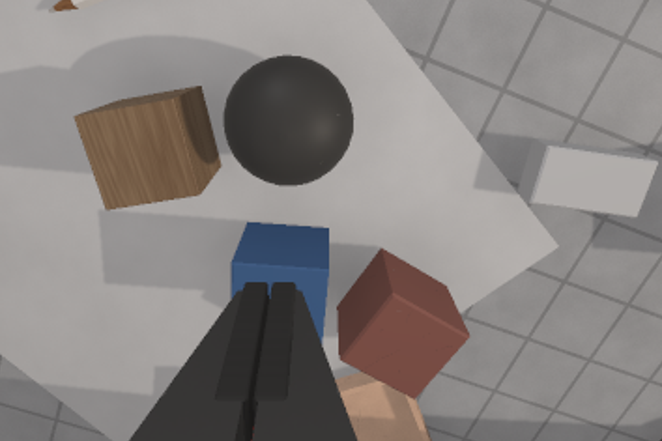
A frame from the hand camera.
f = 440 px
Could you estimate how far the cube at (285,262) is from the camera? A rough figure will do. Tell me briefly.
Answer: Looks like 9in.
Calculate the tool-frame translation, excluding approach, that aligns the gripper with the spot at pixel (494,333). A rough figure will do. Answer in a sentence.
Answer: Move the gripper 5in right and 5in down.
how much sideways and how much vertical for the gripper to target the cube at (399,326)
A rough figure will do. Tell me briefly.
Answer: About 2in right and 3in down.
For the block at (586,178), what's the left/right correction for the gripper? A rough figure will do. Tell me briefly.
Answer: Probably 6in right.
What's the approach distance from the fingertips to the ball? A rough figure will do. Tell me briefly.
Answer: 3in more.
